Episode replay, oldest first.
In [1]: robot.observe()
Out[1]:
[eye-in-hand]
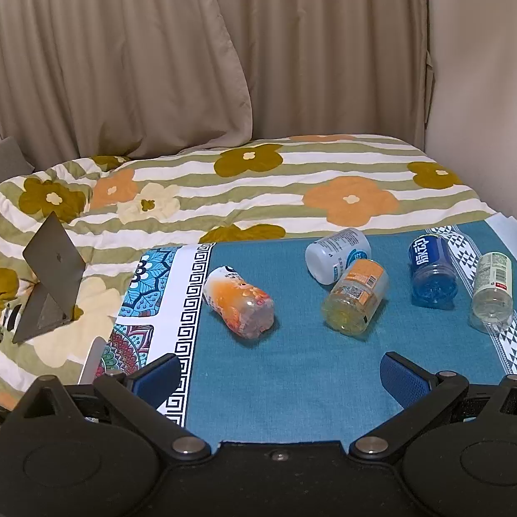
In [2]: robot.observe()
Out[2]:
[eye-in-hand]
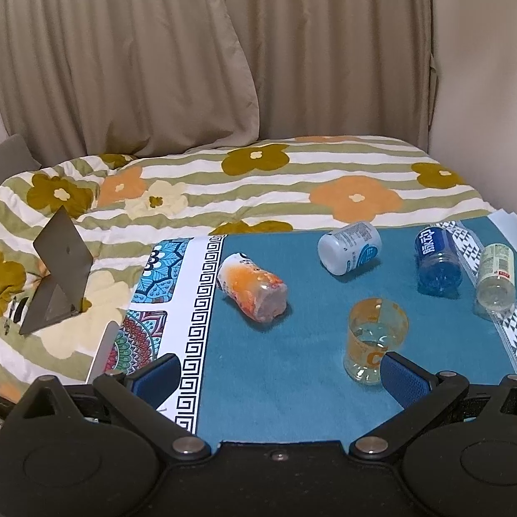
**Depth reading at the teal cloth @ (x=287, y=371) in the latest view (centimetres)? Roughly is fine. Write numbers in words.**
Thirty-four centimetres

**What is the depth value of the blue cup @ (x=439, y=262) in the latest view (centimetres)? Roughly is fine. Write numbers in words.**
Thirty-seven centimetres

